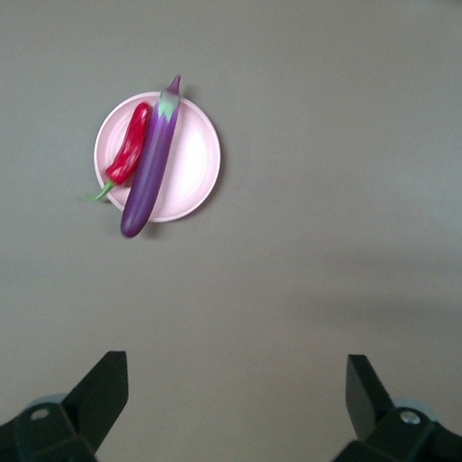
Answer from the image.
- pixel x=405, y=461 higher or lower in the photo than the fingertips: lower
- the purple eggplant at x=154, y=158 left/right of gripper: left
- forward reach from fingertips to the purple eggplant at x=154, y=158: 39.9cm
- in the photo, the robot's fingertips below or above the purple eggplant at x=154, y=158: below
